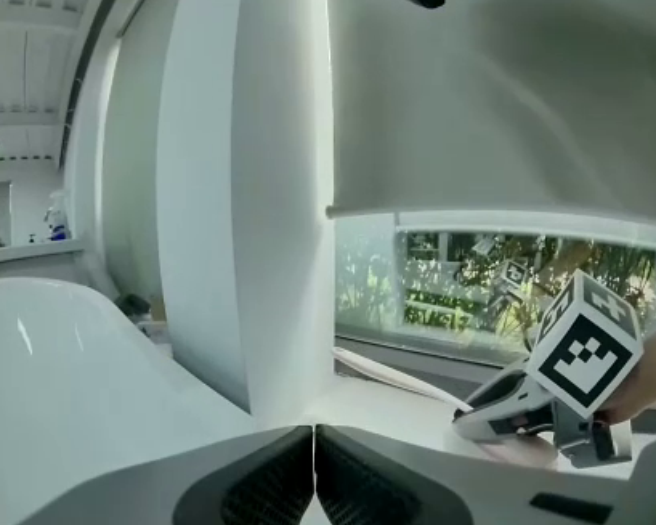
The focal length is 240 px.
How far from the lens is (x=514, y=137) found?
0.800 ft

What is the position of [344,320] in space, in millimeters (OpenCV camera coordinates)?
(48, 169, 696)

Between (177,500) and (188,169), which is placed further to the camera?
(188,169)

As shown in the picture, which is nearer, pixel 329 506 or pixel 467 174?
pixel 329 506

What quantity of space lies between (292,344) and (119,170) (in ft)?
4.565

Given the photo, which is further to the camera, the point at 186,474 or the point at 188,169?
the point at 188,169

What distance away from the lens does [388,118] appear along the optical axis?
323 millimetres

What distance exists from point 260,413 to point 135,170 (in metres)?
1.181

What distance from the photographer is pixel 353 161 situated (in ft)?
1.171

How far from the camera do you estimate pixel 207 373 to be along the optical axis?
0.909ft

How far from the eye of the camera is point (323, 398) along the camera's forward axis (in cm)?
38.1

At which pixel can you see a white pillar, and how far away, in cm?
(267,142), 28.1 cm

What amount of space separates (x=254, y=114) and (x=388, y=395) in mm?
493

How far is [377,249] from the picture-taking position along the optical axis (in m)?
0.653

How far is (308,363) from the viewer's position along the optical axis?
13.71 inches

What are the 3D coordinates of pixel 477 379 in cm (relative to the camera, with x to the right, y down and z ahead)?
(31.4, 22.8, 41.8)

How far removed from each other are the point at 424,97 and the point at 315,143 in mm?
165

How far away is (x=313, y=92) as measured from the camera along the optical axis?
0.354 meters
